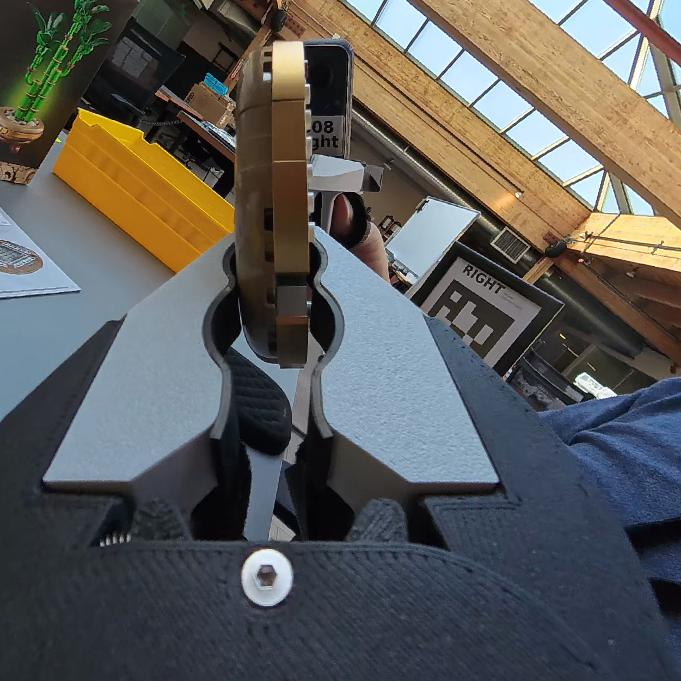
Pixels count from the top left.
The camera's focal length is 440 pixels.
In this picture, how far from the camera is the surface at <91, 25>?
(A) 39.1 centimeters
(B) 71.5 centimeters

A

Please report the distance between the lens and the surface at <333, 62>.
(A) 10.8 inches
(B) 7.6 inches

A

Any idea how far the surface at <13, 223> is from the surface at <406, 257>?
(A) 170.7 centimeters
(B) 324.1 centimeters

B

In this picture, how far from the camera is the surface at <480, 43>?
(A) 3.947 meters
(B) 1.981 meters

A

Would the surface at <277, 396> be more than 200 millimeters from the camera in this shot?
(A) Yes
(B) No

A

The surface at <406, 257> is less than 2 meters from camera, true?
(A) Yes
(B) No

B

